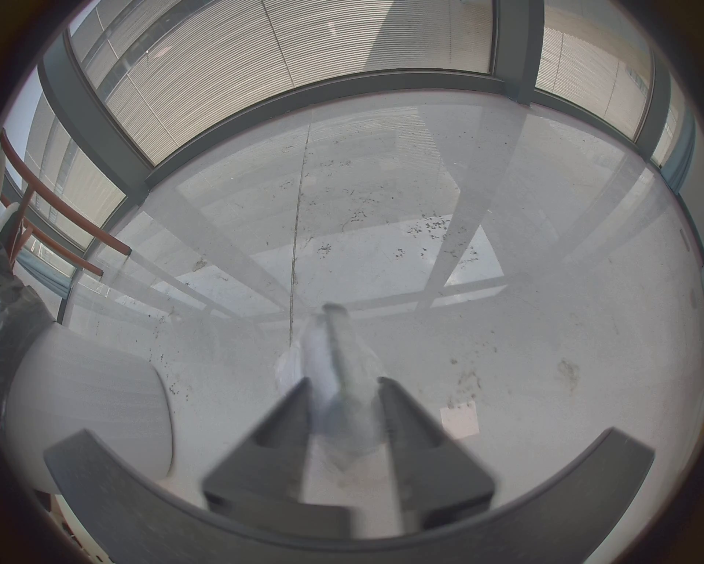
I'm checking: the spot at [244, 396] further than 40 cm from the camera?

Nope.

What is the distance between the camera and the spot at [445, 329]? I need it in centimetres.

14.9 cm.

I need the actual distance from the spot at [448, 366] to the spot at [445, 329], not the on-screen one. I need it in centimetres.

3.1 cm.

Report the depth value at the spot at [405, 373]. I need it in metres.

0.138 m.

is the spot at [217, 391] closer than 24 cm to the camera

Yep.

